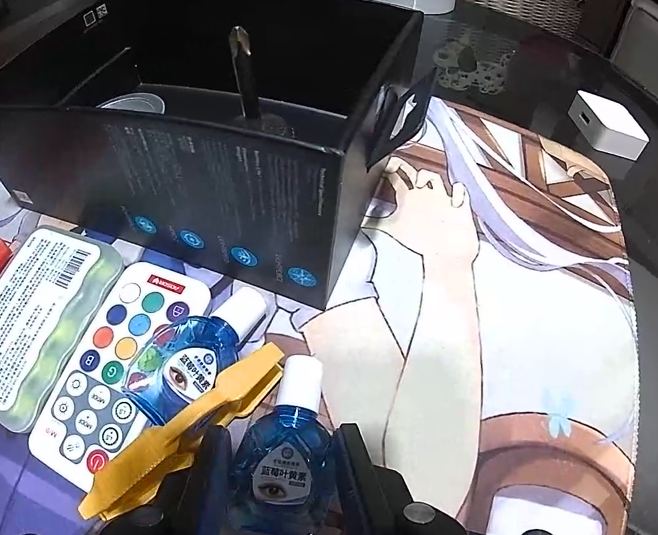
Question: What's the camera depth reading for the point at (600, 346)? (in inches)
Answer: 6.0 in

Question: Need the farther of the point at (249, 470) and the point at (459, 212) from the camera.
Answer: The point at (459, 212)

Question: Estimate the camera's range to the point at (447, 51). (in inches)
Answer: 11.8 in

